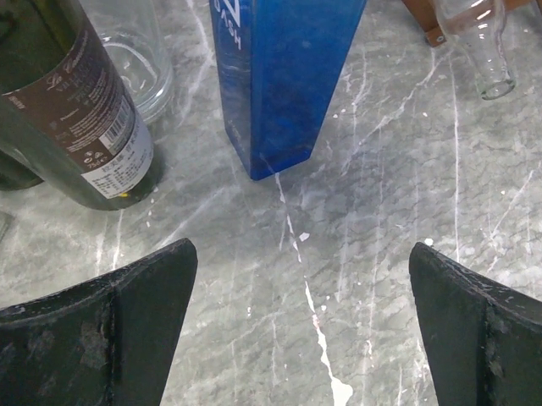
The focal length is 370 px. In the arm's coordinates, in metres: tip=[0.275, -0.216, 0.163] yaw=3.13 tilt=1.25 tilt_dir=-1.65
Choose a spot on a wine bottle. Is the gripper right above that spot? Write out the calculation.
Wine bottle: pixel (36, 71)
Going straight down, the gripper lands at: (271, 293)
Error right in the image: about -0.110 m
Error up in the image: about 0.064 m
Image right, in the arm's axes = (cos(yaw), sin(yaw)) = (cos(3.13), sin(3.13)) = (-1.000, 0.012)
Image up, in the arm's axes = (-sin(yaw), cos(yaw)) = (-0.012, -1.000)
Move = error right * image right + error up * image up = -0.110 * (-1.000, 0.012) + 0.064 * (-0.012, -1.000) = (0.109, -0.065) m
New position = tip + move = (0.275, -0.216) + (0.109, -0.065) = (0.384, -0.281) m
Length of the move = sqrt(0.109^2 + (-0.065)^2) = 0.127 m
Lined up (within 0.02 m)? 0.127 >= 0.02, so no
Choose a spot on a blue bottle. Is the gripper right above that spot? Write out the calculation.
Blue bottle: pixel (284, 40)
Going straight down, the gripper lands at: (271, 293)
Error right in the image: about -0.013 m, ignoring height (the point only appears right of the landing spot because of the viewpoint)
Error up in the image: about 0.096 m
Image right, in the arm's axes = (cos(yaw), sin(yaw)) = (cos(3.13), sin(3.13)) = (-1.000, 0.012)
Image up, in the arm's axes = (-sin(yaw), cos(yaw)) = (-0.012, -1.000)
Move = error right * image right + error up * image up = -0.013 * (-1.000, 0.012) + 0.096 * (-0.012, -1.000) = (0.012, -0.096) m
New position = tip + move = (0.275, -0.216) + (0.012, -0.096) = (0.287, -0.312) m
Length of the move = sqrt(0.012^2 + (-0.096)^2) = 0.097 m
Lined up (within 0.02 m)? 0.097 >= 0.02, so no
